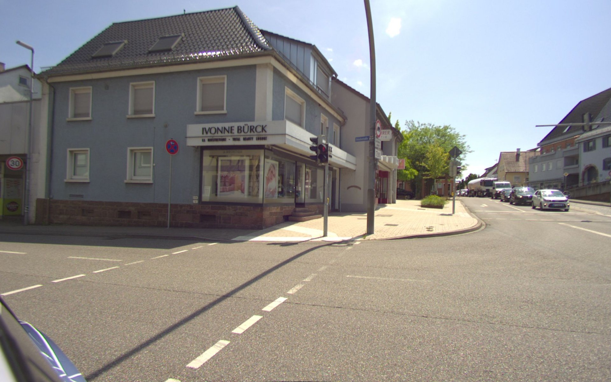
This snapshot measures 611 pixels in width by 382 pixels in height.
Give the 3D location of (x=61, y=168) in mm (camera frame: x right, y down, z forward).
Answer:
(-10911, -932, 14497)

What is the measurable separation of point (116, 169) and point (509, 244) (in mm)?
14752

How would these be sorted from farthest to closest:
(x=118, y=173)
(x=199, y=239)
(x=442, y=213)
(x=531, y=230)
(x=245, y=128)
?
(x=442, y=213)
(x=118, y=173)
(x=531, y=230)
(x=245, y=128)
(x=199, y=239)

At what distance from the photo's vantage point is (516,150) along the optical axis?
240ft

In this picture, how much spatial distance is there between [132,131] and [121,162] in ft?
4.61

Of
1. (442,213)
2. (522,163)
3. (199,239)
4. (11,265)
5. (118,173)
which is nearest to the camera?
(11,265)

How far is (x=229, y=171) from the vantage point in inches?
504

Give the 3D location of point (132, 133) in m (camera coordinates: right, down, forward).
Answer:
(-7.13, -2.33, 13.47)

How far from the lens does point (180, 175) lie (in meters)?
12.8

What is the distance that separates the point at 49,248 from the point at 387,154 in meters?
22.8

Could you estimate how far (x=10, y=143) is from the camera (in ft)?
51.1

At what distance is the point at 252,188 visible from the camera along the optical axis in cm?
1266

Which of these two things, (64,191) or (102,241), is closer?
(102,241)

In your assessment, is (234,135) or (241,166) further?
(241,166)

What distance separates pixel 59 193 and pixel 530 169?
6925cm

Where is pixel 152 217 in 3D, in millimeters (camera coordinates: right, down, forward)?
(-6083, 1108, 13050)

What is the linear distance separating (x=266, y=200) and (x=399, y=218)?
752 cm

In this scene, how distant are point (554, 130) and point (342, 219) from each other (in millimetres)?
59066

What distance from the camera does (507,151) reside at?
241 feet

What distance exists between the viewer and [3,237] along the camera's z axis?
38.5 ft

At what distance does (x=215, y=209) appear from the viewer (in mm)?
12282

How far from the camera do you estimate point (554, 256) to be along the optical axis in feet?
23.7

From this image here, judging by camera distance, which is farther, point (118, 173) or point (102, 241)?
point (118, 173)
